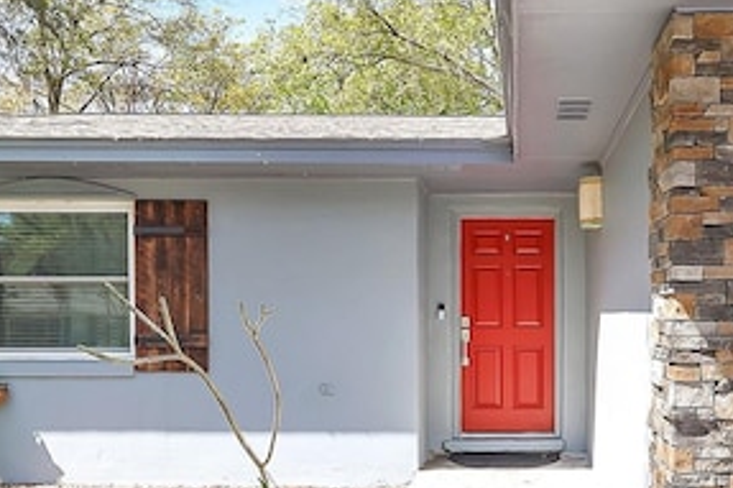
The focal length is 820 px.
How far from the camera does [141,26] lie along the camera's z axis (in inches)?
709

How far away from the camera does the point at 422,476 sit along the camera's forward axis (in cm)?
582

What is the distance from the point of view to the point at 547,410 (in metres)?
6.72

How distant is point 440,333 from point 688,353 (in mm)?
4282

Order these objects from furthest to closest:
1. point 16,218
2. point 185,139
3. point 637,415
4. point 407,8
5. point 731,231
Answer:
point 407,8
point 16,218
point 185,139
point 637,415
point 731,231

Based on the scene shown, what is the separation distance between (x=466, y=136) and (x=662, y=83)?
2.71 m

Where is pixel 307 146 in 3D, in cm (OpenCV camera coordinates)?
(-33, -59, 551)

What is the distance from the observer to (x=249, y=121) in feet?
22.3

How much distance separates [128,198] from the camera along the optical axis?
6.38m

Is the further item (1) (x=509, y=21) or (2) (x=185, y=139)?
(2) (x=185, y=139)

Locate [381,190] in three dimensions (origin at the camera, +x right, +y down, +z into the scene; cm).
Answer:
(15, -38, 615)

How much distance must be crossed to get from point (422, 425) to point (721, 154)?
395 centimetres

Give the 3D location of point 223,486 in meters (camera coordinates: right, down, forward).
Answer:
(-1.00, 1.76, 6.07)

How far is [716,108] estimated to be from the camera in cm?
268

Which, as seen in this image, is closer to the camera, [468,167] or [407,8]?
[468,167]

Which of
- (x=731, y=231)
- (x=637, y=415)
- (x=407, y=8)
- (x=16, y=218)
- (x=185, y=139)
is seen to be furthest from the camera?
(x=407, y=8)

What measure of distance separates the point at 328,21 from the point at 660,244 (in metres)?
14.8

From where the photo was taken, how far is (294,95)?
1728 cm

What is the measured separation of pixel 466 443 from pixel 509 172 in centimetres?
233

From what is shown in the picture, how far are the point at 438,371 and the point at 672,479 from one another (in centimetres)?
428

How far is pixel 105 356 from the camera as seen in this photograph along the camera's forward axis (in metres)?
5.97

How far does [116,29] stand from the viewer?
17962 millimetres

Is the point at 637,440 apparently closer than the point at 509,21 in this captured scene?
No
